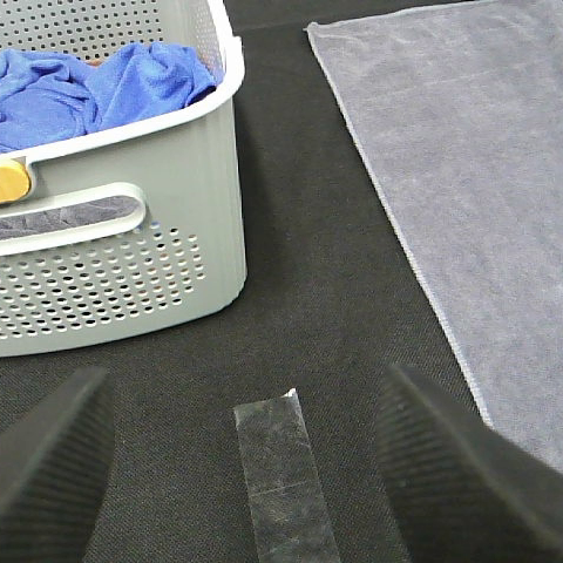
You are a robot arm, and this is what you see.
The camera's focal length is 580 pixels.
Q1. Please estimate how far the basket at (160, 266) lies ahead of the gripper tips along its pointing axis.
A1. 242 millimetres.

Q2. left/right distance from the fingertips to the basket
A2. 49 millimetres to the left.

